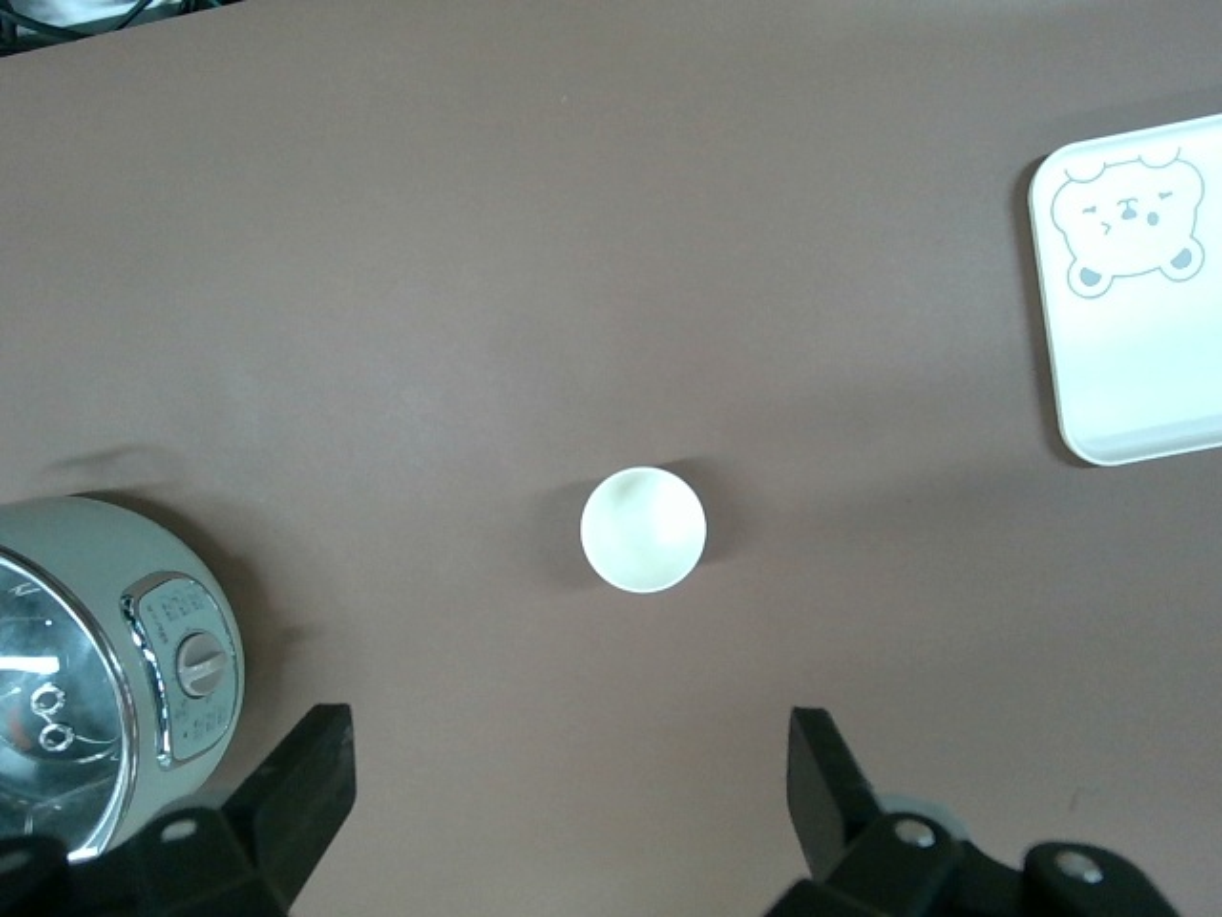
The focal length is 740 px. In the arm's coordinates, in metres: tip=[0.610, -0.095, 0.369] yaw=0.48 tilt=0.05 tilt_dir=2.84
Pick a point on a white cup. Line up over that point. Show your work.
White cup: at (642, 516)
Where the gripper would land: (620, 533)
Error right in the image ≈ 0.014 m
Error up in the image ≈ 0.010 m
Image right, in the arm's axes = (cos(yaw), sin(yaw)) = (cos(0.48), sin(0.48)) = (0.887, 0.462)
Image up, in the arm's axes = (-sin(yaw), cos(yaw)) = (-0.462, 0.887)
Move = error right * image right + error up * image up = 0.014 * (0.887, 0.462) + 0.010 * (-0.462, 0.887) = (0.008, 0.015) m
Goal = tip + move = (0.610, -0.095) + (0.008, 0.015) = (0.618, -0.080) m
Distance to move = sqrt(0.008^2 + 0.015^2) = 0.017 m
Lined up to begin with (within 0.02 m)? 0.017 < 0.02, so yes
